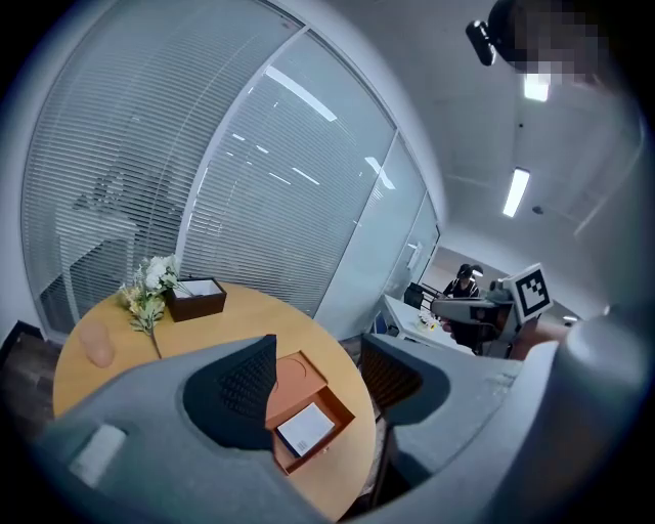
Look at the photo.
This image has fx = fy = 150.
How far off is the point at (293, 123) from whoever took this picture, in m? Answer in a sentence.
The point at (293, 123) is at a depth of 0.668m.
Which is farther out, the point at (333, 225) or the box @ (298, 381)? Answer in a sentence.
Of the point at (333, 225) and the box @ (298, 381), the camera is farther from the point at (333, 225).
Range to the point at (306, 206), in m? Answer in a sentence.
The camera is separated from the point at (306, 206) by 0.939m.
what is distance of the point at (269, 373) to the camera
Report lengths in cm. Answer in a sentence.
From the lens, the point at (269, 373) is about 8.0cm away.
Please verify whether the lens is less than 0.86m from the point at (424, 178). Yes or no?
no
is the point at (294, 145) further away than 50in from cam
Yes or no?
no
